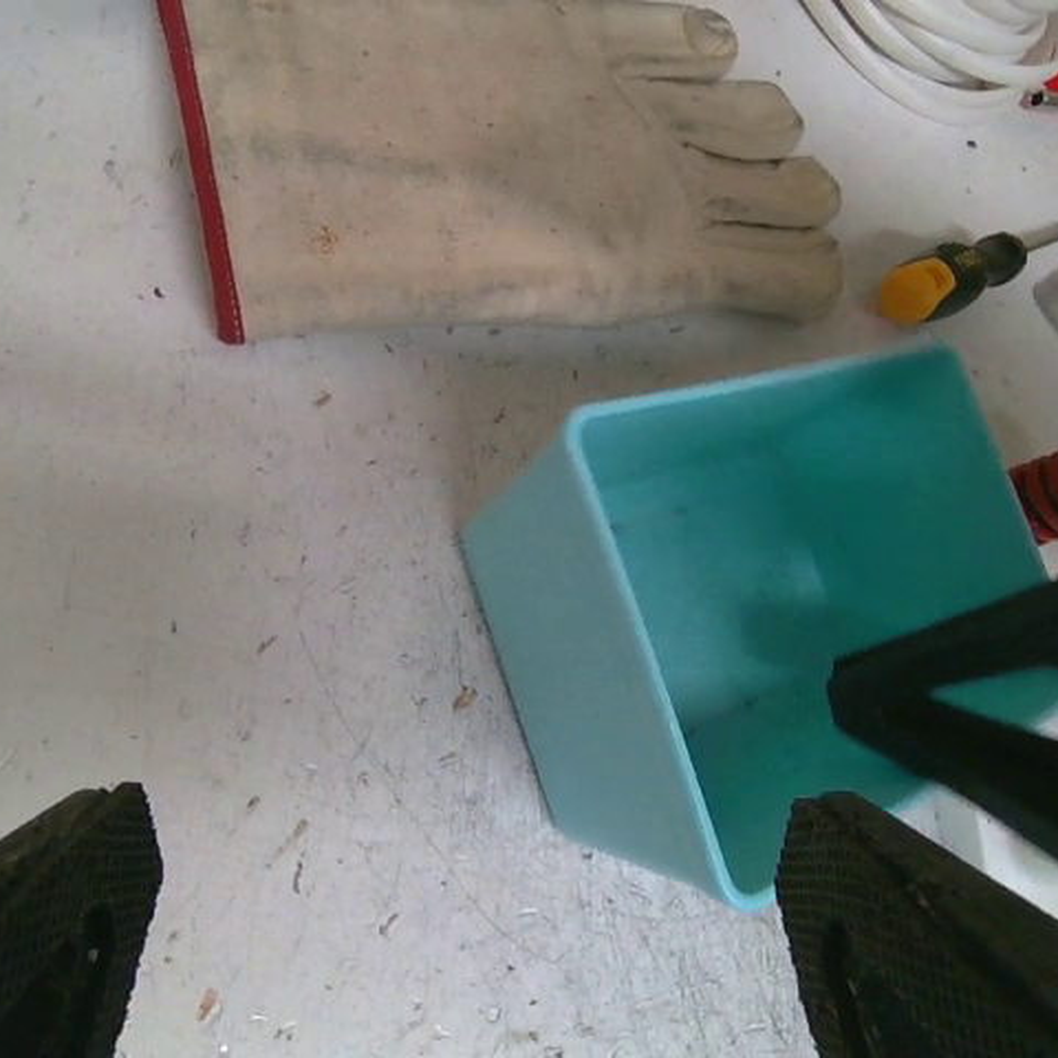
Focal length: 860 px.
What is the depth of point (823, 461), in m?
0.271
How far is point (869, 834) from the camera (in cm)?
7.8
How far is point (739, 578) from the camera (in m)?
0.281
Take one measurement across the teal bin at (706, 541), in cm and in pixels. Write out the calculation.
Physical size ≈ 14.3 cm
Edge pixels: (516, 709), (1030, 537)
Size in the image = √((1030 − 516)² + (709 − 537)²) = 542 px
